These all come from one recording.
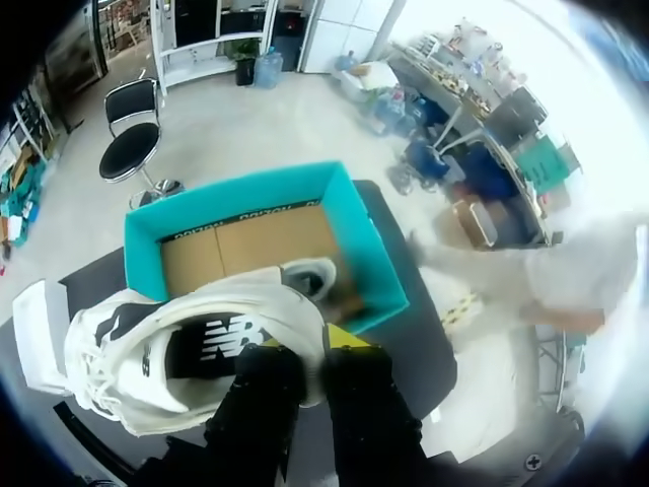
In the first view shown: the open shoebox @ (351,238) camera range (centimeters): 43
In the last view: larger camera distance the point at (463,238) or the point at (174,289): point at (463,238)
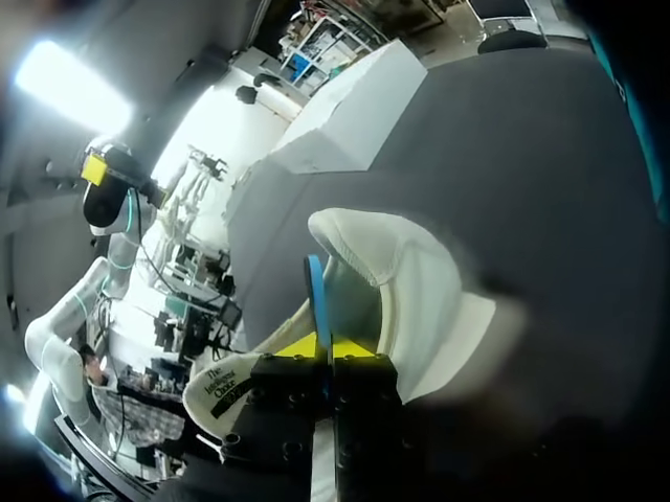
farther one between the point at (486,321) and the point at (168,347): point at (168,347)
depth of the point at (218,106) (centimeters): 330
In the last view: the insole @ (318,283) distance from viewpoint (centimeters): 11
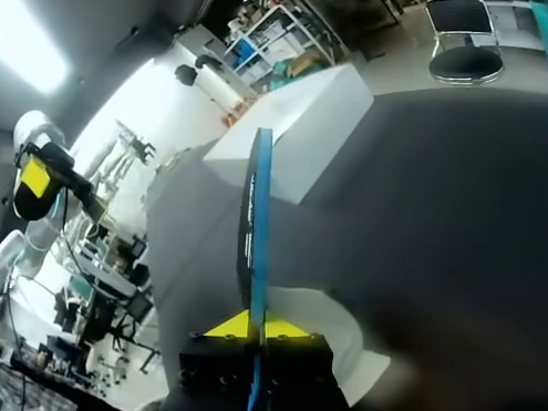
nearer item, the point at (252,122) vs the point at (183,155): point at (252,122)
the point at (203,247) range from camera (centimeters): 52
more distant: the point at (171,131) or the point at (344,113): point at (171,131)
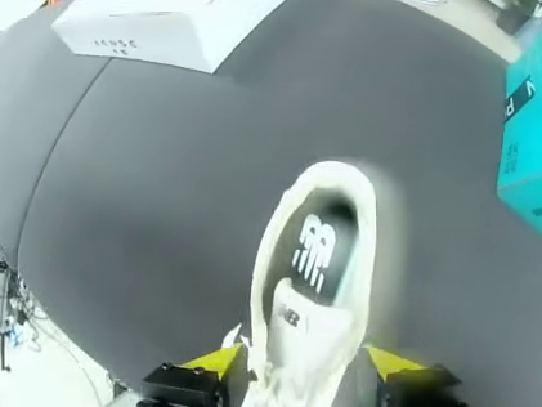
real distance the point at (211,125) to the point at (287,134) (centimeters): 9
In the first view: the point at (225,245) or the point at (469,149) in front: point at (225,245)
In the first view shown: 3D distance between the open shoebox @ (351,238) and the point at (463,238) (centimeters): 150
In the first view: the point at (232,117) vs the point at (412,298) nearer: point at (412,298)
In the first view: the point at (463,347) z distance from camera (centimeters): 132
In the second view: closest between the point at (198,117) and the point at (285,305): point at (285,305)
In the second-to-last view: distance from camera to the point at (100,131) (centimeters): 329
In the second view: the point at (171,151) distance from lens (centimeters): 317
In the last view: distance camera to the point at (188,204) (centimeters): 28
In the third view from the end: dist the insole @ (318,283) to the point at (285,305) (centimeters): 25
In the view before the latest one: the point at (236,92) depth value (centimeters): 446
